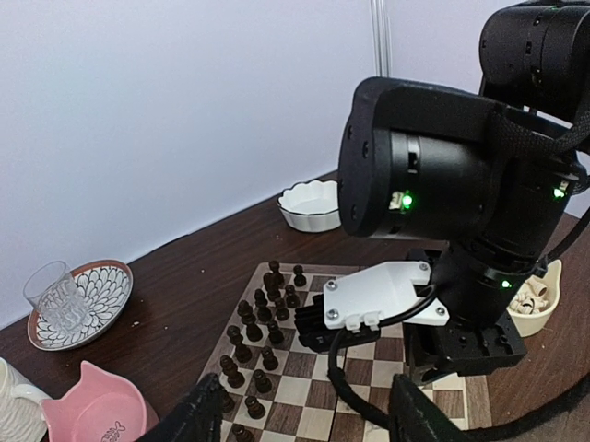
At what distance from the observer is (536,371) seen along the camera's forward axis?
0.25 meters

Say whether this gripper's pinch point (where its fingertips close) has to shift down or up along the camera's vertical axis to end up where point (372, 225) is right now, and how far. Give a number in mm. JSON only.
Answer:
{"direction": "up", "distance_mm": 55}

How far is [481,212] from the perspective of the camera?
11.5 centimetres

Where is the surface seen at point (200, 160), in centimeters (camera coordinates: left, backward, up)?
(20.6, -58.4, 13.9)

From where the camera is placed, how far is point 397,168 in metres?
0.10

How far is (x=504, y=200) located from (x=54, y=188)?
60.8 cm

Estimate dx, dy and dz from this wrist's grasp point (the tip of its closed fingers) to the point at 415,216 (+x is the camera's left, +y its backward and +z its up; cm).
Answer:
(-4.2, -2.1, 5.8)

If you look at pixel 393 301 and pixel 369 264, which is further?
pixel 369 264

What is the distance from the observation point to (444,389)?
243mm

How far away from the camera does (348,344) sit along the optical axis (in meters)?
0.18

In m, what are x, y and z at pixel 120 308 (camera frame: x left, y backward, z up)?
(0.254, -0.369, -0.109)

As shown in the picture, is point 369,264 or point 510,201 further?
point 369,264

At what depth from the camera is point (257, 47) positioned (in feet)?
1.85

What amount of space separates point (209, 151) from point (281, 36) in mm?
300

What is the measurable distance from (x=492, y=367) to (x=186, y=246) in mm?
526

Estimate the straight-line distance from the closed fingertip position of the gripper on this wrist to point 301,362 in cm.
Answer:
21.7

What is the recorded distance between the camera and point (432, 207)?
112 mm

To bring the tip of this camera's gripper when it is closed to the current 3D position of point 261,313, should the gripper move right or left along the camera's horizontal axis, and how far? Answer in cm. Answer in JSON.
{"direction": "left", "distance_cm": 5.0}

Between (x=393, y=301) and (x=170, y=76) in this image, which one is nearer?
(x=393, y=301)

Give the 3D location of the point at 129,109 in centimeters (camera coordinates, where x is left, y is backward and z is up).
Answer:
(30.9, -46.2, 21.5)

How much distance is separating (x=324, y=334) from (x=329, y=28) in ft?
2.39

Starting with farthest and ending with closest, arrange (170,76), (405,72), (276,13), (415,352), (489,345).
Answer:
(405,72) → (276,13) → (170,76) → (415,352) → (489,345)

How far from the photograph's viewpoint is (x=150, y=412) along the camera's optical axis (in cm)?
24.7

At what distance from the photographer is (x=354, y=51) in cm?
71.8

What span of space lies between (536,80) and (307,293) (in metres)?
0.33

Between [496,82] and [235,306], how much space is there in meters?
0.39

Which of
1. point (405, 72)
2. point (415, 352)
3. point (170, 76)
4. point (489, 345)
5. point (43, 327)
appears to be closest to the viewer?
point (489, 345)
